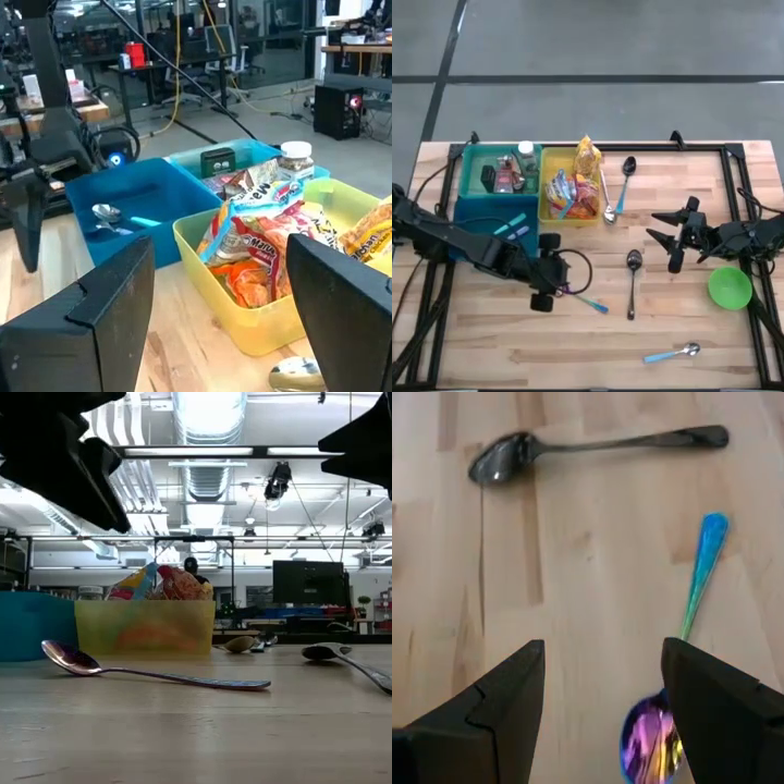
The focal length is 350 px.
- distance gripper fingertips→the iridescent spoon at (649, 740)?
- 99 millimetres
